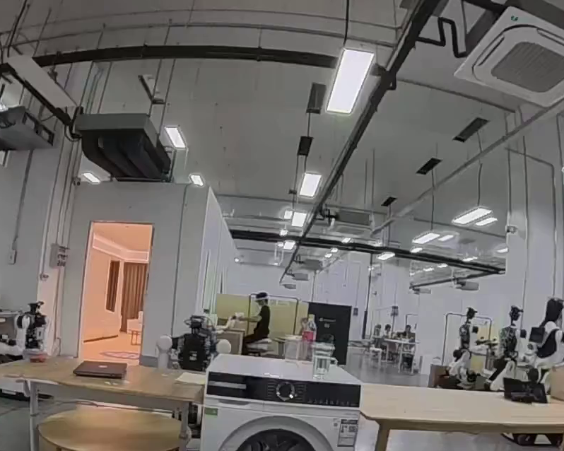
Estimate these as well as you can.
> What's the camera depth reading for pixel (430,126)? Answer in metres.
Its depth is about 7.8 m.
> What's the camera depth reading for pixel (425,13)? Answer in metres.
Its depth is about 3.0 m.
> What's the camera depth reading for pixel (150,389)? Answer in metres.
Its depth is about 1.4 m.
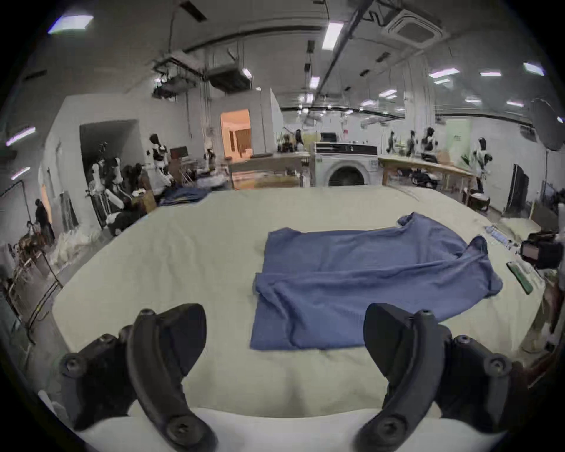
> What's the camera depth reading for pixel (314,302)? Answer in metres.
Its depth is about 0.3 m.
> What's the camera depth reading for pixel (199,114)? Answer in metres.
Its depth is about 4.5 m.
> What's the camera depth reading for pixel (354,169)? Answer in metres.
Its depth is about 1.4 m.
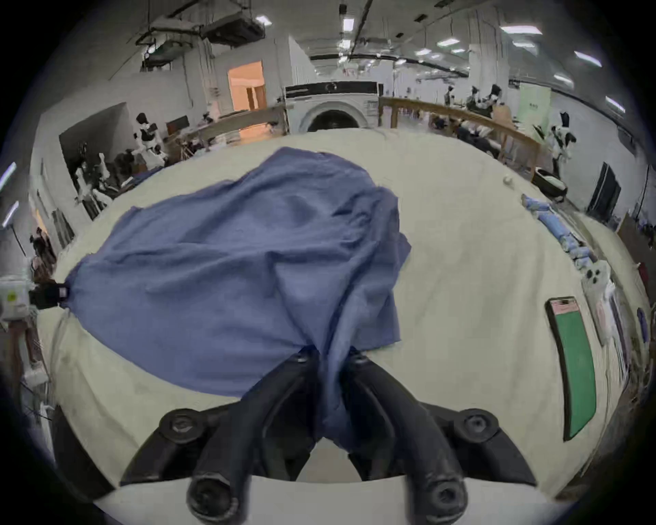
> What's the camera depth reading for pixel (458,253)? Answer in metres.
Its depth is about 0.2 m.
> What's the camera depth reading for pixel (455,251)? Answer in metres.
Its depth is about 0.2 m.
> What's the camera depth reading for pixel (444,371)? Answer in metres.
Its depth is about 0.1 m.
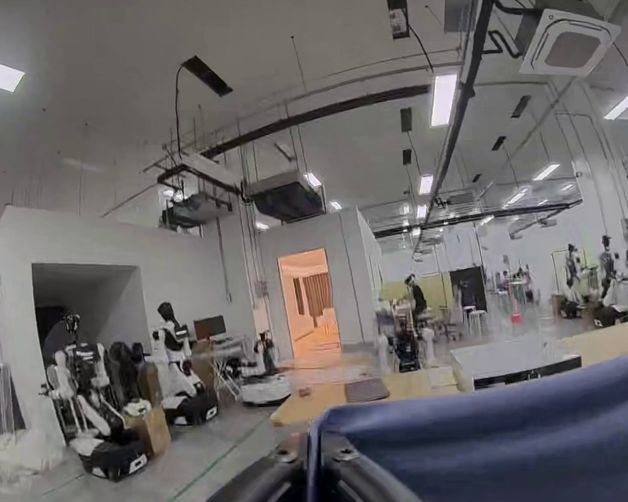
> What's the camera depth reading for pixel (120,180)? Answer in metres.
Its depth is about 6.3 m.
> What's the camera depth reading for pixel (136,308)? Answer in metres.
Its depth is about 4.2 m.
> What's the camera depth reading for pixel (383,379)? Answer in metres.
Its depth is about 1.6 m.
